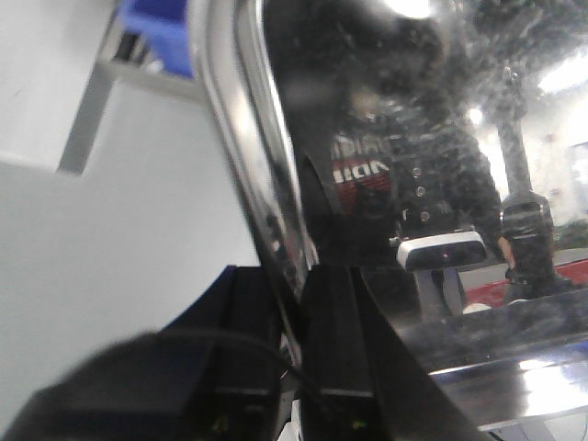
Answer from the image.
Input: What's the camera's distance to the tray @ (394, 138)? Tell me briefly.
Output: The depth of the tray @ (394, 138) is 16.6 centimetres.
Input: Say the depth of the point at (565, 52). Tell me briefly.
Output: From the viewpoint of this photo, the point at (565, 52) is 15.8 centimetres away.
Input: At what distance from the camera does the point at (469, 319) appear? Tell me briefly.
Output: The range from the camera to the point at (469, 319) is 19.3 centimetres.
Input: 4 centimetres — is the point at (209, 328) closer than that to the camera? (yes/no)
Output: no
